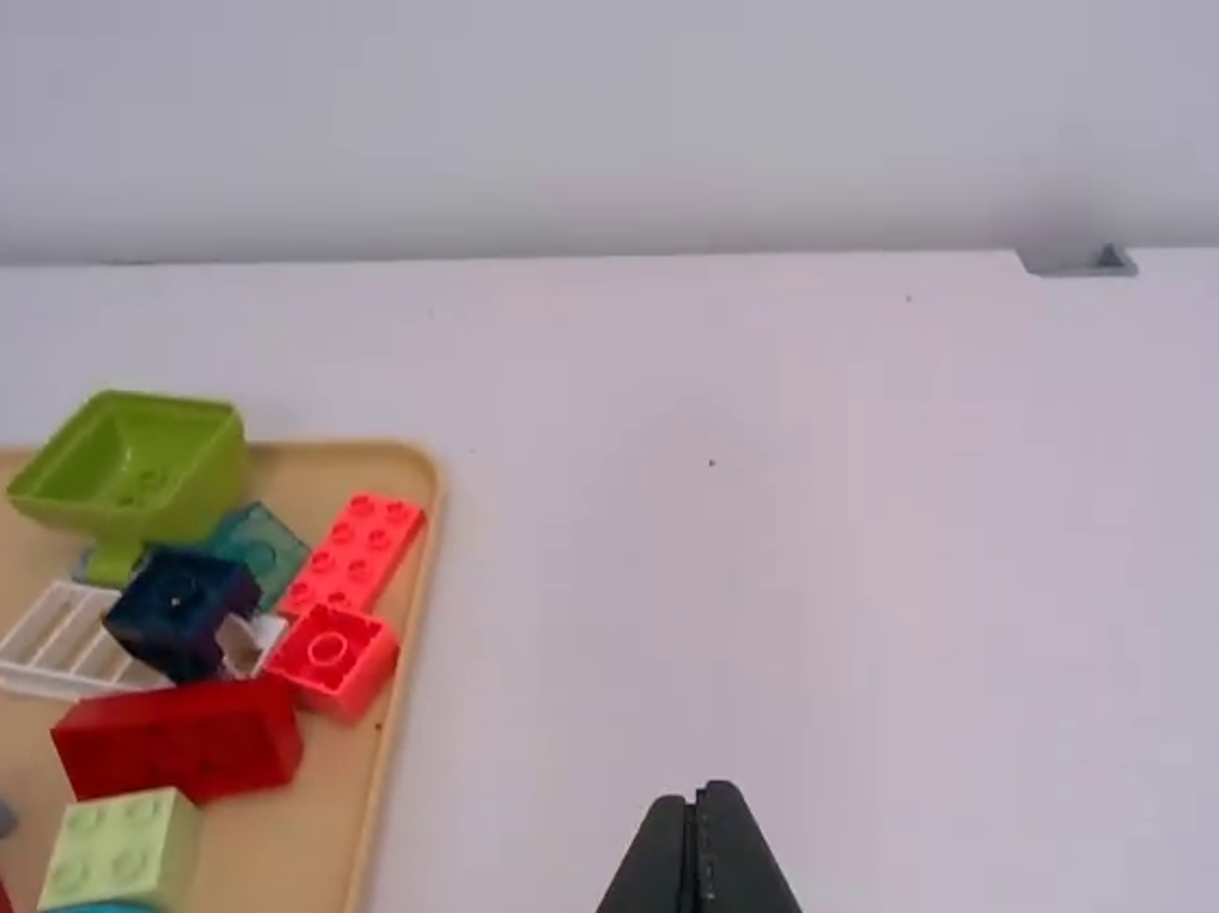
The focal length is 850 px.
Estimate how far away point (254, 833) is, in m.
0.271
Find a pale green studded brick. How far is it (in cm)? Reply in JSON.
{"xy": [113, 849], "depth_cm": 24.7}
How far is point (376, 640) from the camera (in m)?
0.293
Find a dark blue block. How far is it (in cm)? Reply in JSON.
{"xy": [181, 608], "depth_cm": 26.8}
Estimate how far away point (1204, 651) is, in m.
0.321
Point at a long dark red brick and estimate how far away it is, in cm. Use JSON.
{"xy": [181, 736], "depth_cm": 26.1}
